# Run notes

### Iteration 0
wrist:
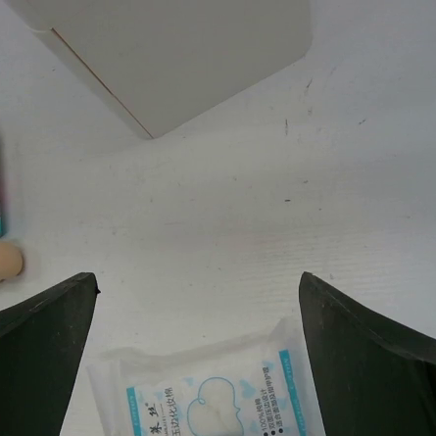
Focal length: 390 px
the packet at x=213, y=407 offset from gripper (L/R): 0.6 cm to the right

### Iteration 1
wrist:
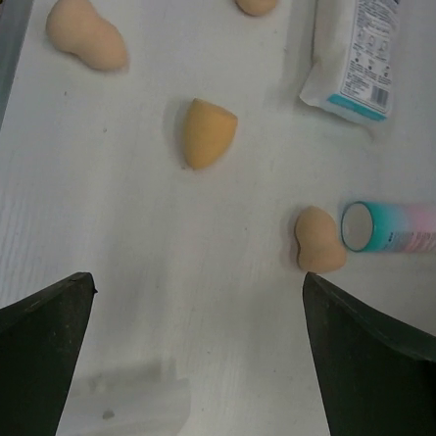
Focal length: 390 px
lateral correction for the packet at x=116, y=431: 5.8 cm to the left

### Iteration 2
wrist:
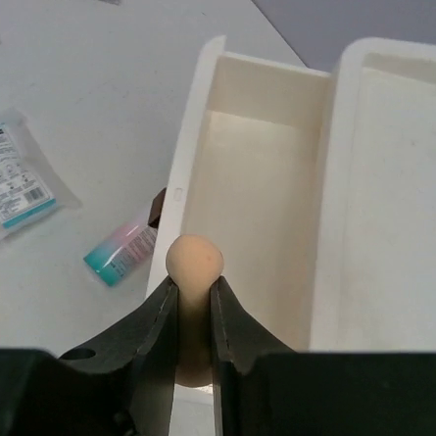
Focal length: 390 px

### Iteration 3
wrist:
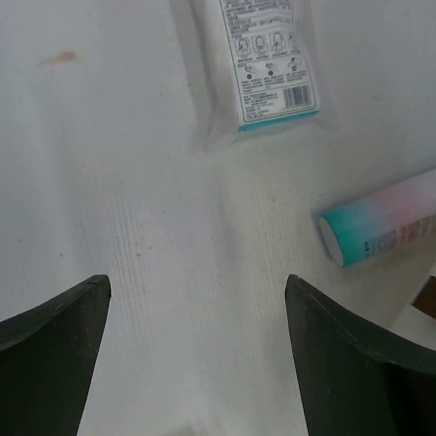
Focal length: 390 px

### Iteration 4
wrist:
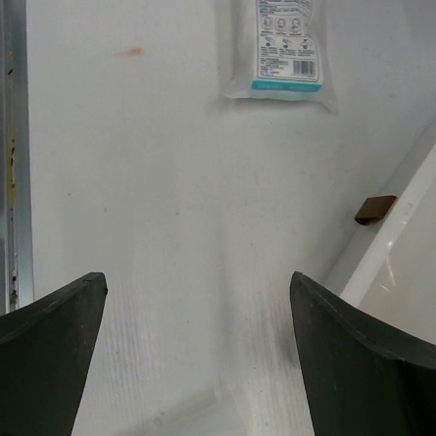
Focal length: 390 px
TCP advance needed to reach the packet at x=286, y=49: 25.0 cm
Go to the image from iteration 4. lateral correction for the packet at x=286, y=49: 6.7 cm to the right
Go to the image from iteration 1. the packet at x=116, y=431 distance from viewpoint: 25.5 cm
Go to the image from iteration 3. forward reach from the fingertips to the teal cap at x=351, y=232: 9.0 cm
